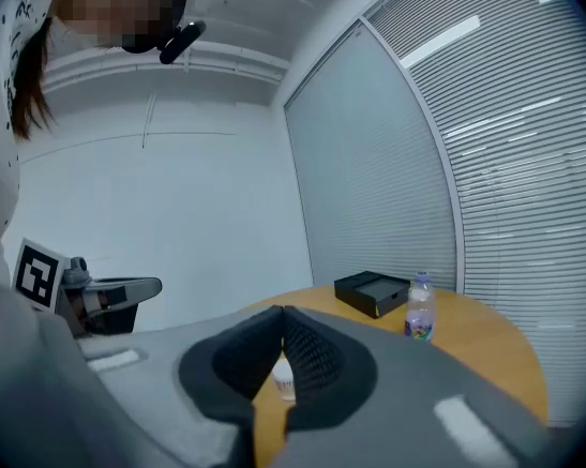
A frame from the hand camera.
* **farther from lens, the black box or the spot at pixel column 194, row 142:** The spot at pixel column 194, row 142.
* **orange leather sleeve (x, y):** Not in frame.
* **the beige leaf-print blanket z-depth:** No beige leaf-print blanket in view.
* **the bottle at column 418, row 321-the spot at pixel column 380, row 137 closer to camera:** The bottle at column 418, row 321.
